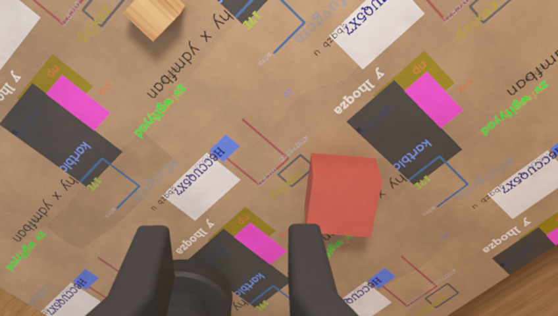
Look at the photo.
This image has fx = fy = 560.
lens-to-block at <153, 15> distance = 37.9 centimeters
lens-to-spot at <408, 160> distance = 46.3 centimeters
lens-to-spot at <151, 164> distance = 46.7 centimeters
